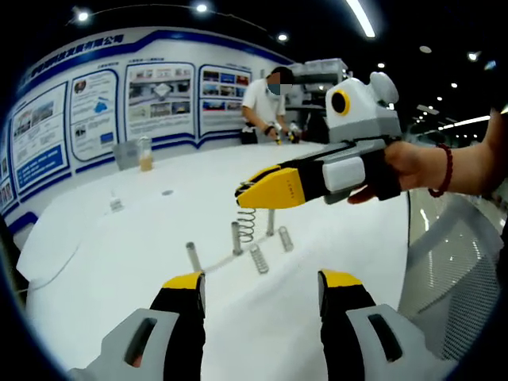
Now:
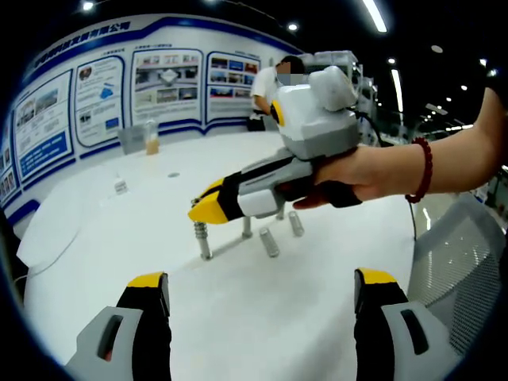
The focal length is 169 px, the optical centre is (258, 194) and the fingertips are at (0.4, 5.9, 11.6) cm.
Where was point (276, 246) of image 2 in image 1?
[266, 262]
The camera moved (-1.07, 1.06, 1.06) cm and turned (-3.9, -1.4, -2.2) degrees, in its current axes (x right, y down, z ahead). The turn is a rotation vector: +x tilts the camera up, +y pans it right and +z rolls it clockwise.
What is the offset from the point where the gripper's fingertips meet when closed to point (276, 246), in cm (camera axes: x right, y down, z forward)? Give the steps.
Same point in image 1: (266, 262)
Lens distortion: small
With the camera's turn undone = (266, 262) rotated by (3.9, 1.4, 2.2) degrees = (268, 249)
Shift in x = 268 − 276 = -8 px, too small to triangulate
Depth by eye ≈ 23.5 cm
Right of the camera ≈ 2.7 cm
Down from the camera ≈ 7.5 cm
From the fingertips = (right, down, depth) − fingertips = (2.7, 7.5, 23.5) − (0.4, 5.9, 11.6) = (2.3, 1.6, 11.9) cm
Would the fingertips close on that exact spot? no
